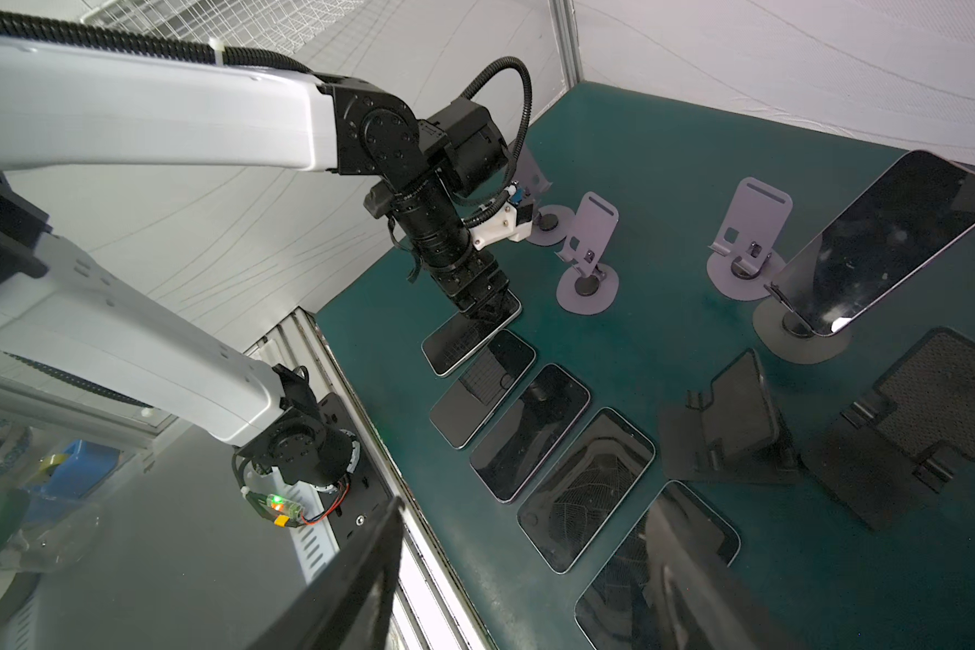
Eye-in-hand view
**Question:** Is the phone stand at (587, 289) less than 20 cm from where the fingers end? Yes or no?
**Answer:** No.

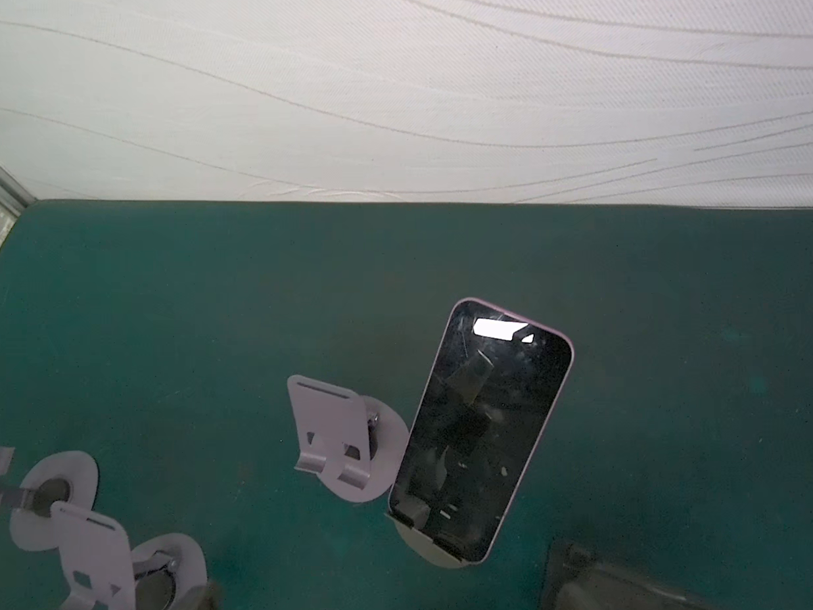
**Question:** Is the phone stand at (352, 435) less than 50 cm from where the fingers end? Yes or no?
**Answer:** Yes.

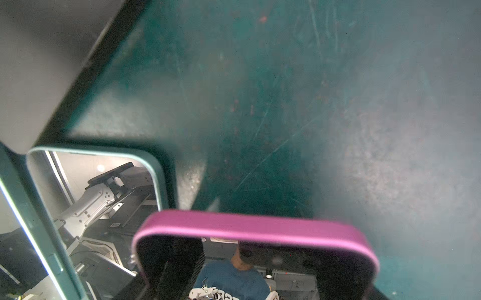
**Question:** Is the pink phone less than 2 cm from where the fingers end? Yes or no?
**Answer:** No.

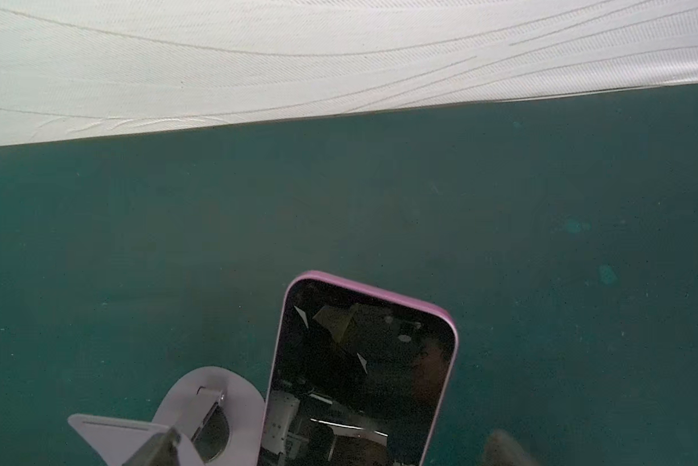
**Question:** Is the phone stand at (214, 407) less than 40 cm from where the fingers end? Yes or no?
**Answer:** Yes.

